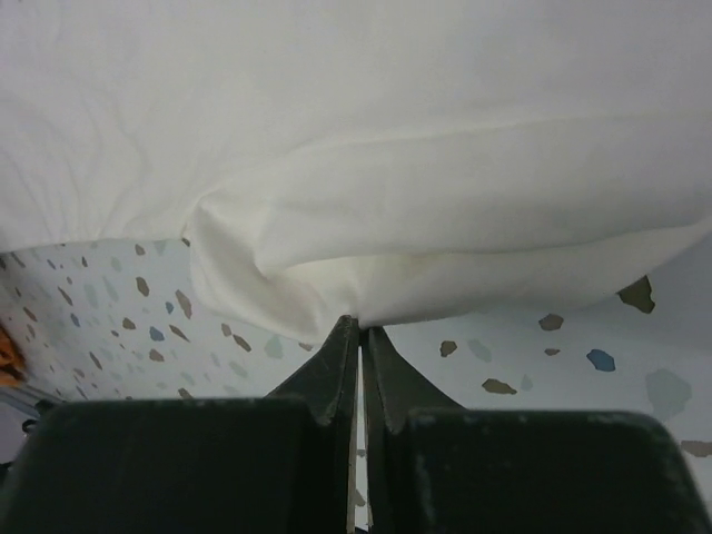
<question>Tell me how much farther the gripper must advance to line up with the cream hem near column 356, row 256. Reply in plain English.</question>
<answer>Along where the gripper points, the separation between its tips and the cream hem near column 356, row 256 is 0.9 in.</answer>
